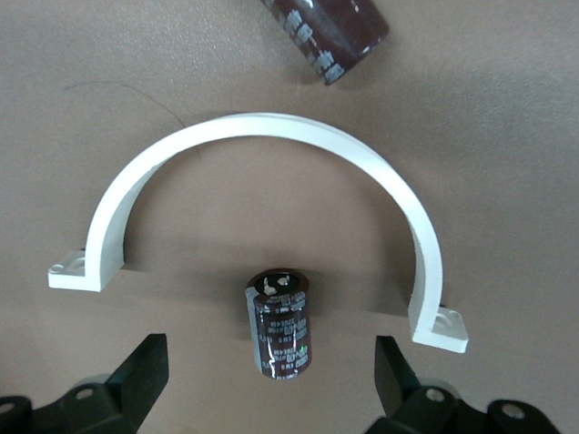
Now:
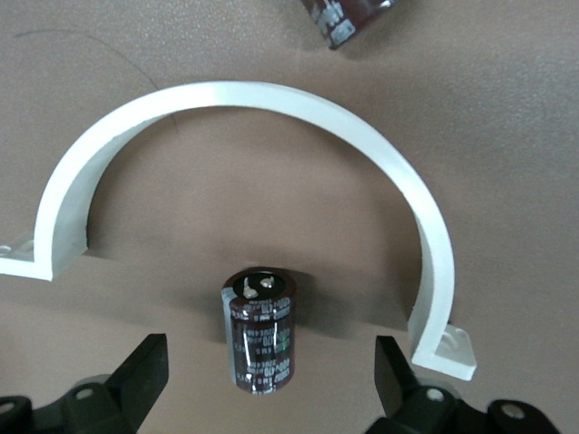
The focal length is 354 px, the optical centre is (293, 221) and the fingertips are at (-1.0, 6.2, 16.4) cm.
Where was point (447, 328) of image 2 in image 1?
[440, 310]
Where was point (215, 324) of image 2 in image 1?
[237, 320]
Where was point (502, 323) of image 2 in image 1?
[489, 303]
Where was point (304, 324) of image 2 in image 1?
[318, 314]
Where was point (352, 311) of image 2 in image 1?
[358, 301]
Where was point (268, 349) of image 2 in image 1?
[289, 338]
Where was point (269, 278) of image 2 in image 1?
[284, 277]
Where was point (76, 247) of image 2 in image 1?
[116, 262]
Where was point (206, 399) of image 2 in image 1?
[233, 391]
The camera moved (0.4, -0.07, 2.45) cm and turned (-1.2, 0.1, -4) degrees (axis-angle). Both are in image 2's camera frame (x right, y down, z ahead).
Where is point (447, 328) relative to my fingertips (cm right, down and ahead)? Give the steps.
In image 1: (440, 310)
Lens distortion: small
Without the rotation = (440, 310) rotated by (1.2, -0.1, 4) degrees = (432, 312)
Shift in y = 312 - 328 = -16 px
Pixels from centre = 312 - 221 = 91 px
Depth = (focal length * move down - pixels from centre * move ahead) / shift = (354 * (-0.07) - 91 * 2.45) / (-16) = (-24.78 - 222.95) / (-16) = -247.73 / (-16) = 15.5 cm
Right of the camera = (x - centre x) * depth / focal length = (447 - 293) * 15.5 / 354 = 6.7 cm
Down from the camera = (y - centre y) * depth / focal length = (328 - 221) * 15.5 / 354 = 4.7 cm
From the fingertips = (right, down, depth) - fingertips = (6.7, 4.7, 15.5) - (-1.0, 6.2, 16.4) = (7.7, -1.5, -0.9) cm
Is that point where the fingertips would close? no
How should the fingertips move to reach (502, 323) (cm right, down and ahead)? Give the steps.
In image 1: (489, 303)
Lens distortion: small
Without the rotation = (489, 303) rotated by (1.2, -0.1, 4) degrees = (481, 308)
Shift in x = 481 - 502 = -21 px
Pixels from centre = 481 - 293 = 188 px
Depth = (focal length * move right - pixels from centre * move ahead) / shift = (354 * 0.4 - 188 * 2.45) / (-21) = (141.6 - 460.6) / (-21) = -319 / (-21) = 15.2 cm
Right of the camera = (x - centre x) * depth / focal length = (502 - 293) * 15.2 / 354 = 9.0 cm
Down from the camera = (y - centre y) * depth / focal length = (323 - 221) * 15.2 / 354 = 4.4 cm
From the fingertips = (right, down, depth) - fingertips = (9.0, 4.4, 15.2) - (-1.0, 6.2, 16.4) = (10.0, -1.8, -1.2) cm
Is that point where the fingertips would close? no
